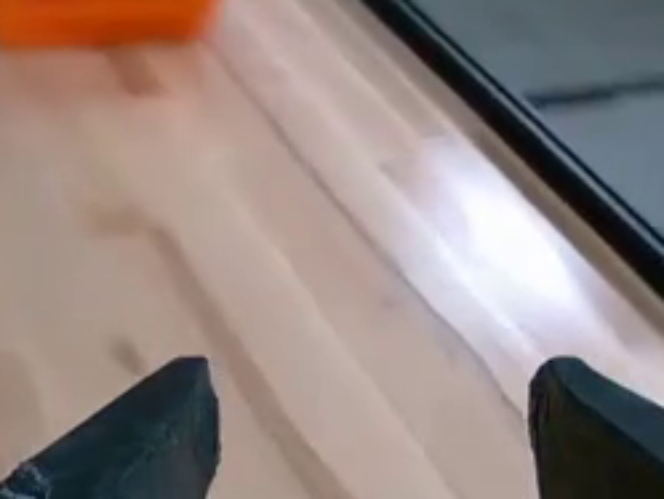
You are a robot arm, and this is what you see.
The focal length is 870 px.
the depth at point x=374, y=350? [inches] 15in
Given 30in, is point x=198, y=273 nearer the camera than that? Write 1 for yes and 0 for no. 1
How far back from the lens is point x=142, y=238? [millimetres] 401mm
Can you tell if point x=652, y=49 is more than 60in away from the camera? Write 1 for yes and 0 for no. 1
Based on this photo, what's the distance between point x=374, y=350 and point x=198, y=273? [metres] 0.09m
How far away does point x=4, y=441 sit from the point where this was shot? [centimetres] 31cm
